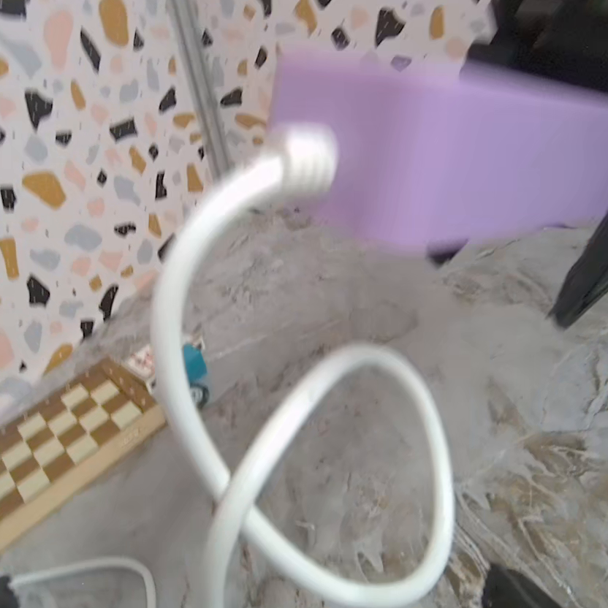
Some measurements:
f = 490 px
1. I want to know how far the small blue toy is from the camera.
about 55.4 cm
